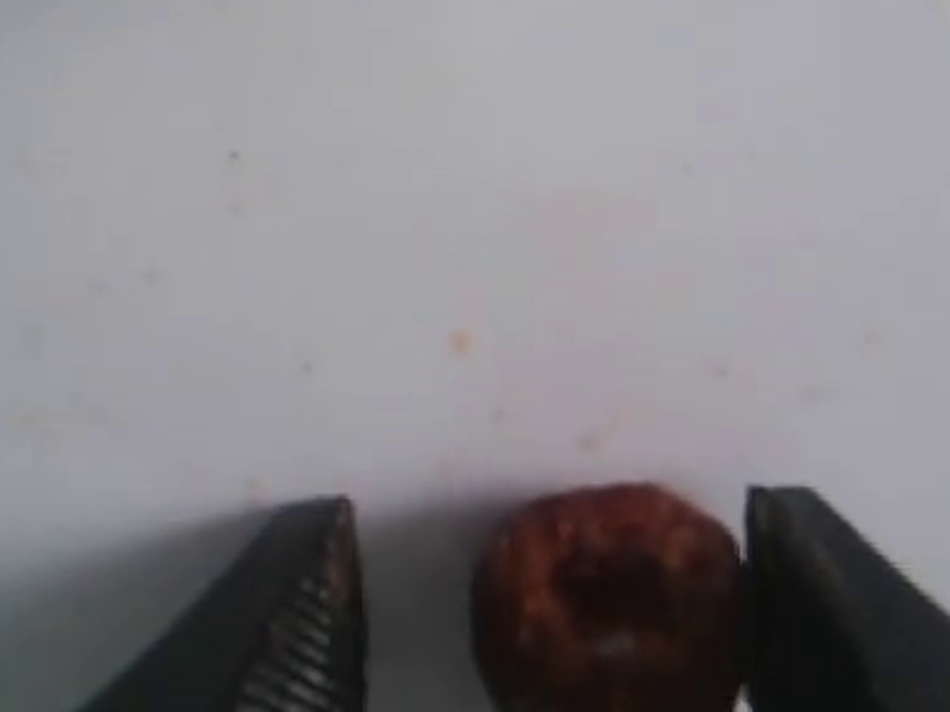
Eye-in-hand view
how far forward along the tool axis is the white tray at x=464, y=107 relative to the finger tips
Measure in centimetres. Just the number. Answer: 0.9
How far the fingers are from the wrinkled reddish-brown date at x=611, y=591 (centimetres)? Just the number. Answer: 1.4
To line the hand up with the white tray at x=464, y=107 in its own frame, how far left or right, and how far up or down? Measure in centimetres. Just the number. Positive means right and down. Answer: [-0.8, -4.5]
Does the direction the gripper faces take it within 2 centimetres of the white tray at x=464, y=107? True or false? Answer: false
